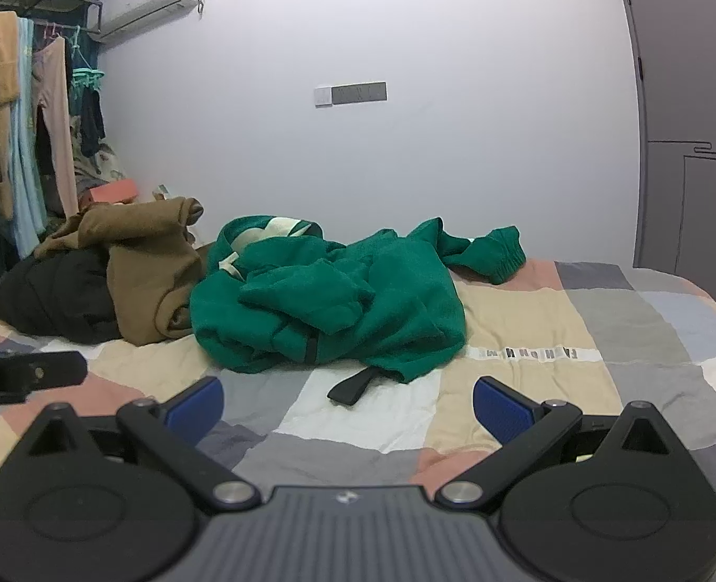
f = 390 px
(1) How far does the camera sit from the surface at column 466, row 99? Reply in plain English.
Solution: Around 1.65 m.
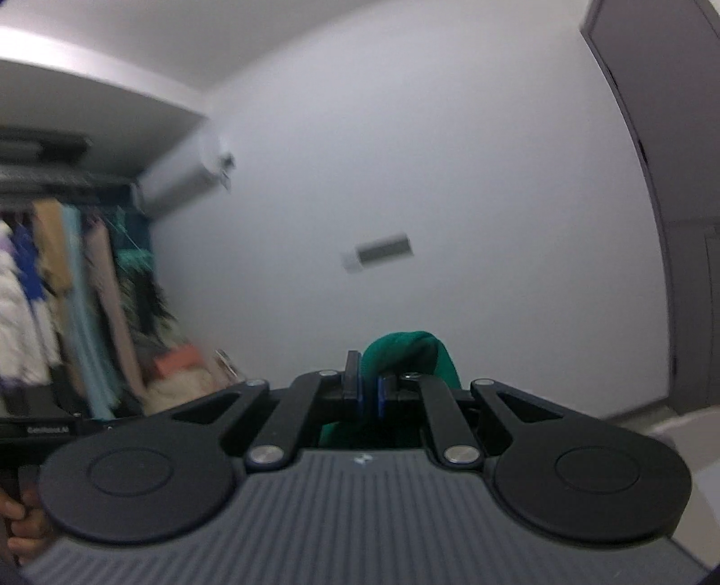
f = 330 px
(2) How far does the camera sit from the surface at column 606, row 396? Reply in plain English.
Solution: Around 1.33 m.
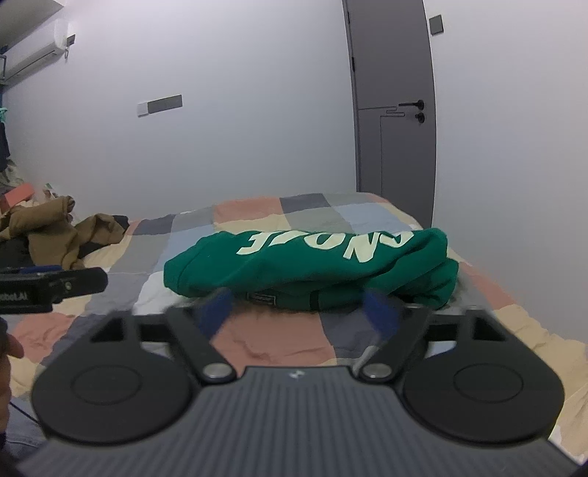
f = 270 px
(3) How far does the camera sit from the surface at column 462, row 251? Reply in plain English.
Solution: Around 1.07 m.
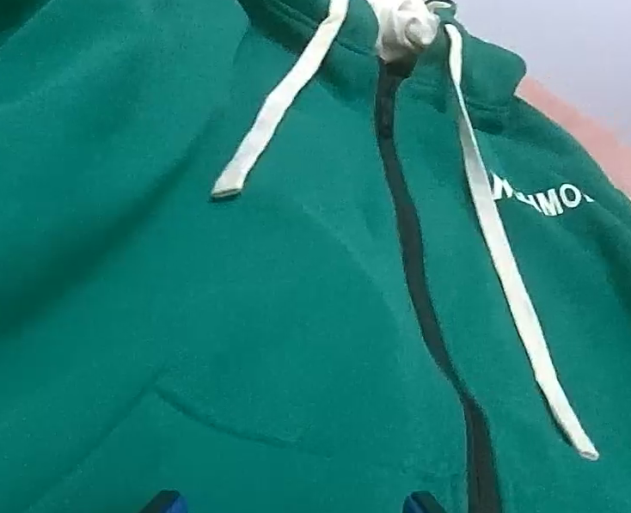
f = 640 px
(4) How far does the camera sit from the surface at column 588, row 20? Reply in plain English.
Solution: Around 1.65 m.
